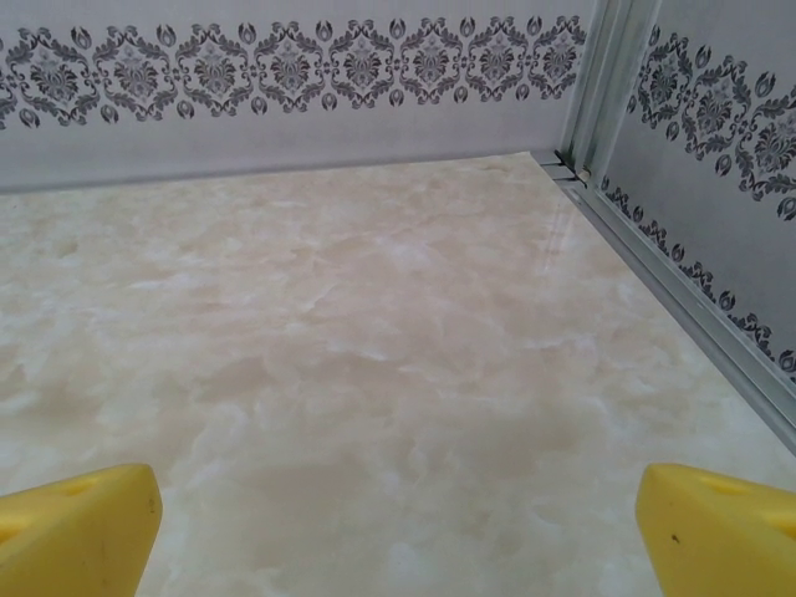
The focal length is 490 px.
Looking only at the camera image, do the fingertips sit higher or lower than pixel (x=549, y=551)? higher
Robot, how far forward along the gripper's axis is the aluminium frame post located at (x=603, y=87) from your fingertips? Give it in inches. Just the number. 15.5
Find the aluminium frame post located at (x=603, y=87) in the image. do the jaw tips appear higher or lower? lower
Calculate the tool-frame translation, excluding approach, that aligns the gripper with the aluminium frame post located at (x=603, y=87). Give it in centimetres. 18.0 right, then 5.8 up
